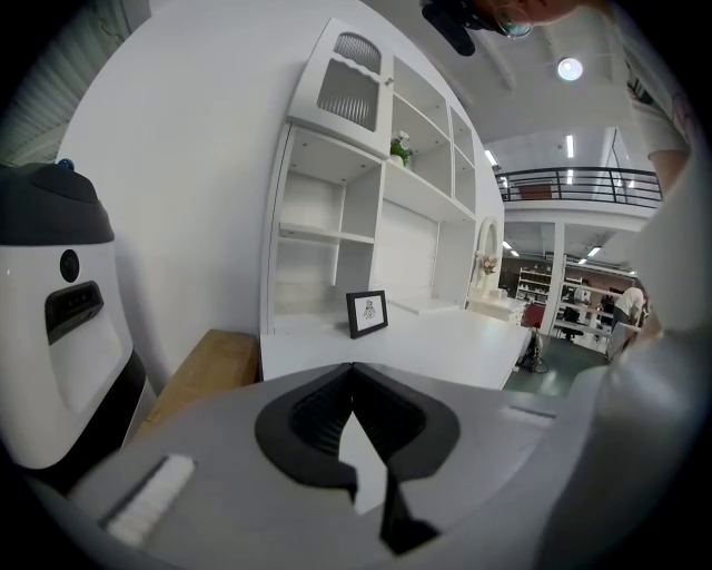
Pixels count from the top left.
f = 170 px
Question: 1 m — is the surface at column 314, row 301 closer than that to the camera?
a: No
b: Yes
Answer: b

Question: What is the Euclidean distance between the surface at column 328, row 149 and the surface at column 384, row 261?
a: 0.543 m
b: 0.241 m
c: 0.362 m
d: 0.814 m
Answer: a

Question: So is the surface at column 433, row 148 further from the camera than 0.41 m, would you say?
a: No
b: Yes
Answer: b

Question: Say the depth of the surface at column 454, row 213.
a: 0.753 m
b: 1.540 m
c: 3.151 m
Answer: a

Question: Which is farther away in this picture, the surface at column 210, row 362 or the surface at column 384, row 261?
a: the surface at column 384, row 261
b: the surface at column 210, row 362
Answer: a

